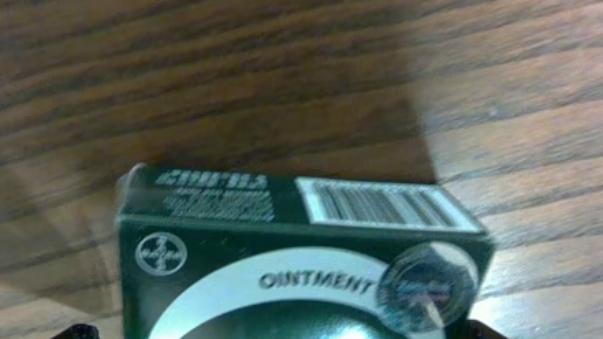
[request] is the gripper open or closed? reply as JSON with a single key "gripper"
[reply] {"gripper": "open"}
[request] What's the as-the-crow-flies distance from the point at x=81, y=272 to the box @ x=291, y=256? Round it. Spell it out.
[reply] Six centimetres.
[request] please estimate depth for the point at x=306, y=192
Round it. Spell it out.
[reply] Eight centimetres.
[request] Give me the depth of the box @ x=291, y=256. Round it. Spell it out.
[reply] Seven centimetres.
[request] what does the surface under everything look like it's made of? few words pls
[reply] wood, or a wood-grain laminate
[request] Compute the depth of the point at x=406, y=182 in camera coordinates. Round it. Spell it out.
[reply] Ten centimetres.
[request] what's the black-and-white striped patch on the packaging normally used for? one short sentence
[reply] It's a barcode, scanned to identify the product, usually at checkout.
